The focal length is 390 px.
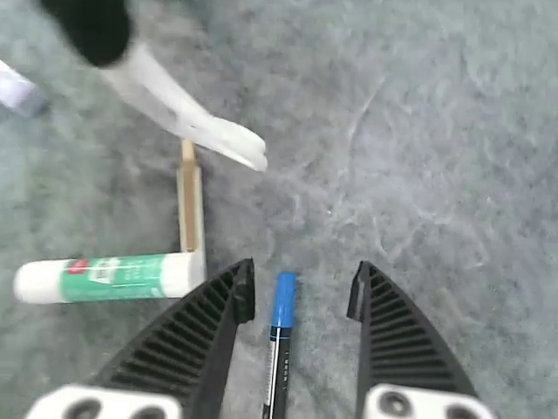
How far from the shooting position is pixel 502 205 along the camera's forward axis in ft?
0.69

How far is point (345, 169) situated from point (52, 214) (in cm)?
15.5

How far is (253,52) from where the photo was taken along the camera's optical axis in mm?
228

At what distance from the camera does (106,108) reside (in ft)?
0.71

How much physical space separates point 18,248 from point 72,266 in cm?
4.5

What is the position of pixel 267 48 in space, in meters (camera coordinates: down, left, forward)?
(-0.094, 0.012, 0.229)

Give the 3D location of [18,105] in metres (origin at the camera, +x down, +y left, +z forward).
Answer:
(-0.057, 0.147, 0.215)

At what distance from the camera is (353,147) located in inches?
8.49

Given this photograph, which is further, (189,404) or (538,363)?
(538,363)

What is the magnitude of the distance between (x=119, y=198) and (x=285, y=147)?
0.300 ft

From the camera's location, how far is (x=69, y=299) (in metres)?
0.18

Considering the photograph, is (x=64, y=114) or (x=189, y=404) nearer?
(x=189, y=404)

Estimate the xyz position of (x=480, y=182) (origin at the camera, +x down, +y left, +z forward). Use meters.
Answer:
(-0.015, -0.105, 0.213)

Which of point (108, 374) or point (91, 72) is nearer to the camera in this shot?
point (108, 374)

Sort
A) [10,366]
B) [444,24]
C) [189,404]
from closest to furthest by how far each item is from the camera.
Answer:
[189,404], [10,366], [444,24]

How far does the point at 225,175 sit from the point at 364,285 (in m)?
0.11

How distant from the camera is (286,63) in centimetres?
22.7

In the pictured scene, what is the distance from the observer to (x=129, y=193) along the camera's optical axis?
20.7 centimetres

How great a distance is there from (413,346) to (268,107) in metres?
0.16

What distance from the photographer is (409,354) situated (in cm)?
9.2

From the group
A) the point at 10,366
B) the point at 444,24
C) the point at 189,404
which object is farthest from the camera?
the point at 444,24

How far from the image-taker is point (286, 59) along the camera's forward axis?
0.746 feet

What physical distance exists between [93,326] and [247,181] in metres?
0.10
